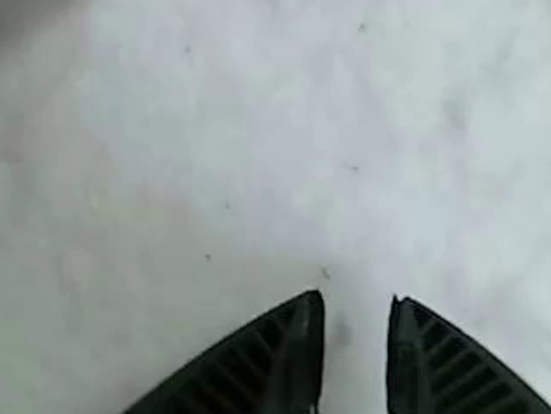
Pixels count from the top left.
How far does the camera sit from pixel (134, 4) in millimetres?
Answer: 191 millimeters
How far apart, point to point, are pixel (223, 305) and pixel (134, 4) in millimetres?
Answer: 74 millimeters
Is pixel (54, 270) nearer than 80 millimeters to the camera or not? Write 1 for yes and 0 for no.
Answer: 0
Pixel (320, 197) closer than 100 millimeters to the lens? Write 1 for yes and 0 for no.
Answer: 0
